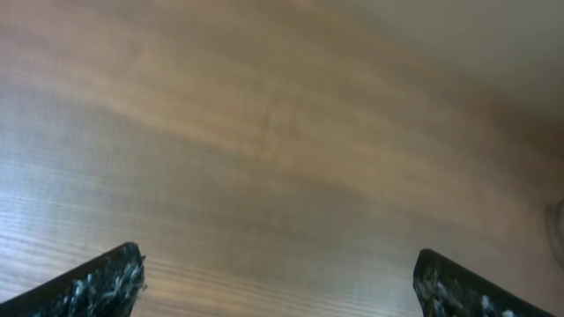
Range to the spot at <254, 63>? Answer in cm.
About 38.9 cm.
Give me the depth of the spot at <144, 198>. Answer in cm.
Around 24.9 cm.
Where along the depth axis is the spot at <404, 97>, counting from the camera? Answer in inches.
It's 20.2 in away.
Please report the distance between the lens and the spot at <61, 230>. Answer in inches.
Roughly 8.4 in from the viewpoint.
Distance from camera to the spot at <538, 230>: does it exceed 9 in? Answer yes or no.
Yes.
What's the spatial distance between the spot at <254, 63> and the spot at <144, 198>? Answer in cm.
Around 23.1 cm, point to point.
